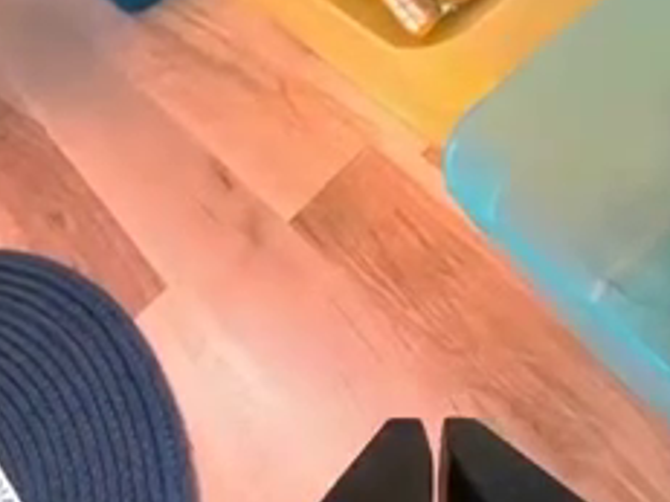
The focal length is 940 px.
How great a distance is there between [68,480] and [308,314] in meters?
0.09

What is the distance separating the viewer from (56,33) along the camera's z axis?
48.6cm

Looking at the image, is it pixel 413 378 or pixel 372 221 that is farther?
pixel 372 221

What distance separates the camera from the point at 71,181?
1.300ft

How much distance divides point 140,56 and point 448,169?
0.879 ft

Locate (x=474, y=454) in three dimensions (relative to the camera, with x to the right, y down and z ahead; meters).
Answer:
(0.014, 0.020, 0.091)

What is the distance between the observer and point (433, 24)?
0.33 meters

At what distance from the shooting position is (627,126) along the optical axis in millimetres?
221

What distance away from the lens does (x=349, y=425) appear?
25.4 centimetres

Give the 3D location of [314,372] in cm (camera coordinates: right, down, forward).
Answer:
(-0.6, 3.5, 27.1)

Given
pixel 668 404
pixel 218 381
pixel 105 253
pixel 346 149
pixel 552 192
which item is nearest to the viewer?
pixel 668 404

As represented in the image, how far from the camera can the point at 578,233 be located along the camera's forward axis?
0.23 m

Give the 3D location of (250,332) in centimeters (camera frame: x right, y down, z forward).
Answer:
(-2.6, 2.6, 29.3)

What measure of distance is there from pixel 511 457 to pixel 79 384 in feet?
0.82

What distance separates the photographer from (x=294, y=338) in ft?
0.93

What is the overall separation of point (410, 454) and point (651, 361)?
107 mm

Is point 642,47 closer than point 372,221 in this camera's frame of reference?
Yes

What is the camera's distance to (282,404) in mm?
270

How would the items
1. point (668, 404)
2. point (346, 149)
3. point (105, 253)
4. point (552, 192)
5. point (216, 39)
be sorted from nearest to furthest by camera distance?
1. point (668, 404)
2. point (552, 192)
3. point (346, 149)
4. point (105, 253)
5. point (216, 39)

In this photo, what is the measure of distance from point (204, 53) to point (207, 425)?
0.606 feet

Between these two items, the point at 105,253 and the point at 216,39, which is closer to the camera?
the point at 105,253

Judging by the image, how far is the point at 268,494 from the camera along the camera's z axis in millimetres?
254

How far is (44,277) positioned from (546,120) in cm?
22.6
